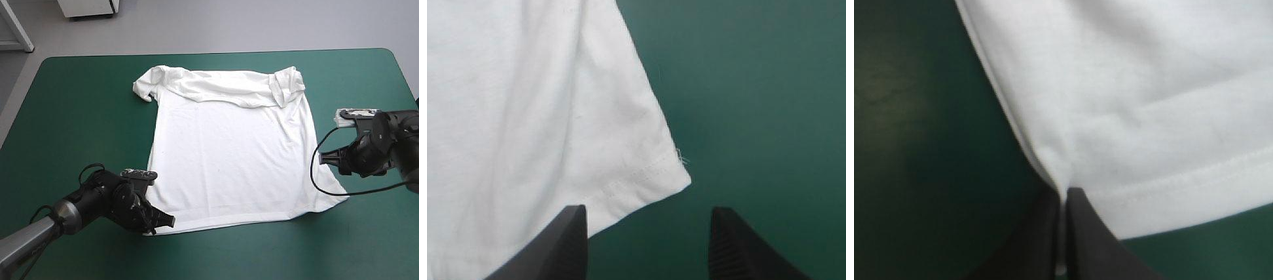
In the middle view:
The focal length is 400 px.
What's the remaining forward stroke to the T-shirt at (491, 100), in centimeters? 11.0
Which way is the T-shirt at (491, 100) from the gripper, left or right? left
